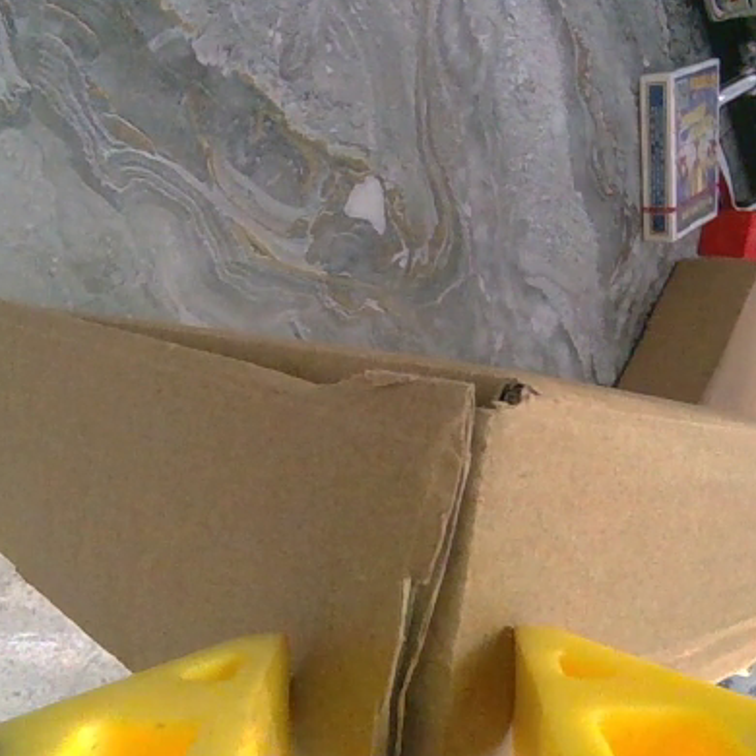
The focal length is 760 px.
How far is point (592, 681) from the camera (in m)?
0.074
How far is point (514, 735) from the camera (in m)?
0.086
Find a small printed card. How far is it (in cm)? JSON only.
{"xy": [683, 138], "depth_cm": 40.3}
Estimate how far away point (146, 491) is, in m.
0.121
